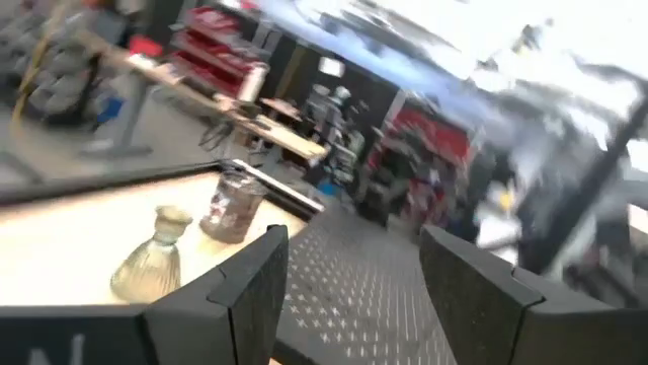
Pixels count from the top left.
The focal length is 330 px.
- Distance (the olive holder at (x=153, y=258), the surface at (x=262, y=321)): 0.3 m
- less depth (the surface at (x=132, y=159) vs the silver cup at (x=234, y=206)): the silver cup at (x=234, y=206)
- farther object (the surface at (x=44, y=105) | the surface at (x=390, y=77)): the surface at (x=390, y=77)
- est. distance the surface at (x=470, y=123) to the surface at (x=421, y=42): 1.2 m
